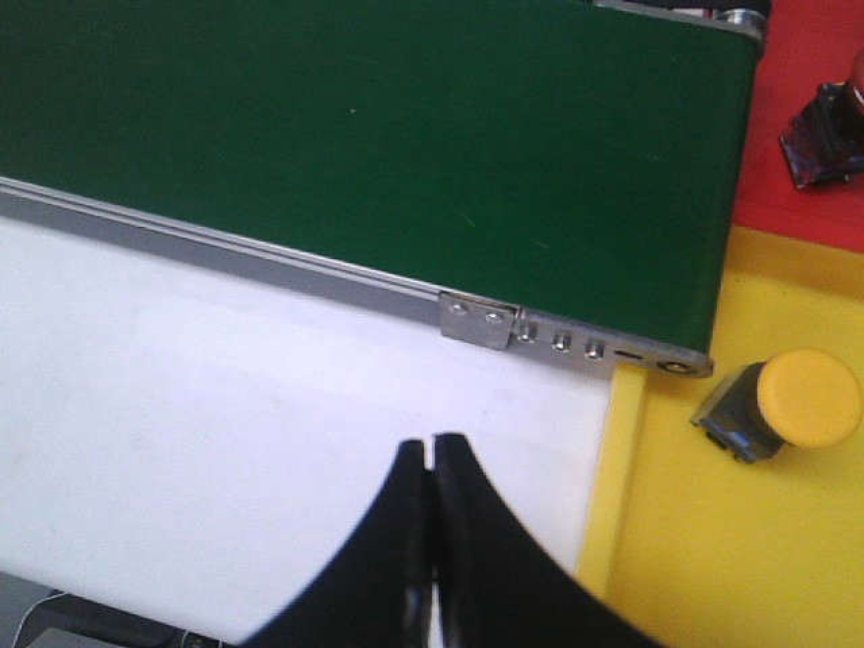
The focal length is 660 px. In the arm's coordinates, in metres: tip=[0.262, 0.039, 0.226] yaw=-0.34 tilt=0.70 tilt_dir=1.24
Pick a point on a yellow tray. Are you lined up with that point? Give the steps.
Yellow tray: at (712, 550)
Spot straight below the gripper: (451, 524)
Error right in the picture ≈ 0.118 m
Error up in the picture ≈ -0.013 m
Picture right, in the arm's axes = (cos(yaw), sin(yaw)) = (cos(-0.34), sin(-0.34)) = (0.943, -0.333)
Picture up, in the arm's axes = (-sin(yaw), cos(yaw)) = (0.333, 0.943)
Move = error right × picture right + error up × picture up = 0.118 × (0.943, -0.333) + (-0.013) × (0.333, 0.943) = (0.107, -0.052) m
Goal = tip + move = (0.262, 0.039) + (0.107, -0.052) = (0.369, -0.013) m
Distance to move = √(0.107² + (-0.052)²) = 0.119 m
Lined up (within 0.02 m)? 0.119 ≥ 0.02, so no
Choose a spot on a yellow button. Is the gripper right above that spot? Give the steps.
Yellow button: at (807, 392)
Spot straight below the gripper: (451, 524)
Error right in the picture ≈ 0.136 m
Error up in the picture ≈ 0.043 m
Picture right, in the arm's axes = (cos(yaw), sin(yaw)) = (cos(-0.34), sin(-0.34)) = (0.943, -0.333)
Picture up, in the arm's axes = (-sin(yaw), cos(yaw)) = (0.333, 0.943)
Move = error right × picture right + error up × picture up = 0.136 × (0.943, -0.333) + 0.043 × (0.333, 0.943) = (0.143, -0.005) m
Goal = tip + move = (0.262, 0.039) + (0.143, -0.005) = (0.405, 0.034) m
Distance to move = √(0.143² + (-0.005)²) = 0.143 m
Lined up (within 0.02 m)? 0.143 ≥ 0.02, so no
